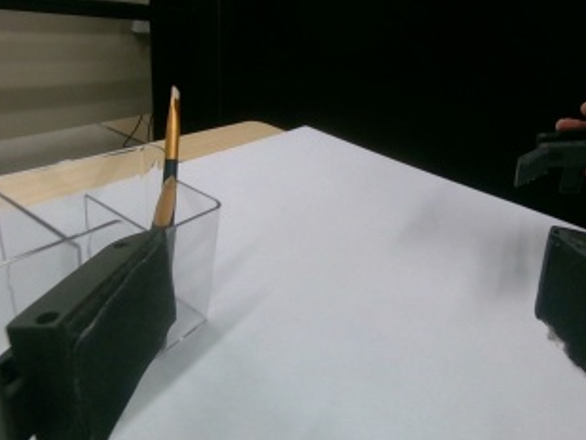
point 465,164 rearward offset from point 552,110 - 157 millimeters.
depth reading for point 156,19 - 1212 millimeters.
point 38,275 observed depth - 147 millimeters.
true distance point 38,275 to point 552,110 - 1175 millimeters.
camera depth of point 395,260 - 372 millimeters.
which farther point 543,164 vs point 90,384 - Point 543,164.
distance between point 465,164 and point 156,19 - 989 millimeters.
